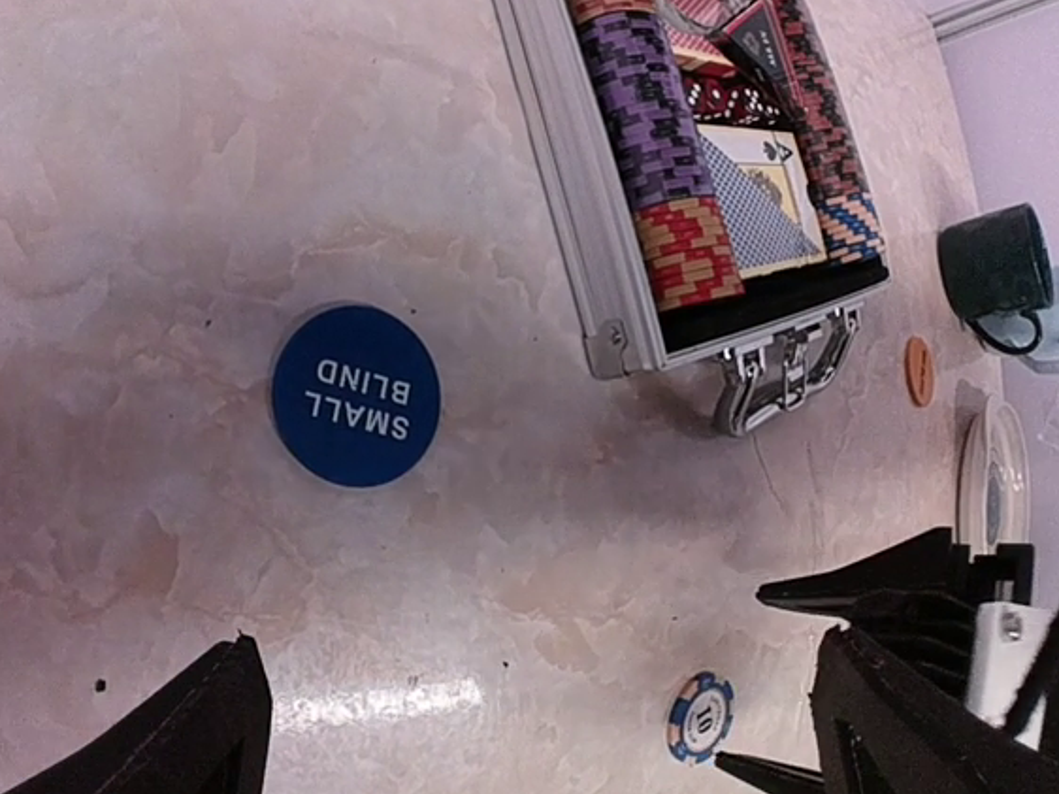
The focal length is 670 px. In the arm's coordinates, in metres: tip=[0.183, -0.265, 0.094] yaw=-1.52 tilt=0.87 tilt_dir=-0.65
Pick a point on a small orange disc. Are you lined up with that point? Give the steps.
Small orange disc: pixel (918, 359)
Going straight down, the gripper lands at: (331, 591)
Error right in the image ~ 0.398 m
Error up in the image ~ 0.093 m
Image right, in the arm's axes = (cos(yaw), sin(yaw)) = (cos(-1.52), sin(-1.52)) = (0.051, -0.999)
Image up, in the arm's axes = (-sin(yaw), cos(yaw)) = (0.999, 0.051)
Move = error right * image right + error up * image up = 0.398 * (0.051, -0.999) + 0.093 * (0.999, 0.051) = (0.113, -0.393) m
Target = tip + move = (0.183, -0.265) + (0.113, -0.393) = (0.296, -0.658) m
Length of the move = sqrt(0.113**2 + (-0.393)**2) = 0.409 m
Lined up (within 0.02 m)? 0.409 >= 0.02, so no
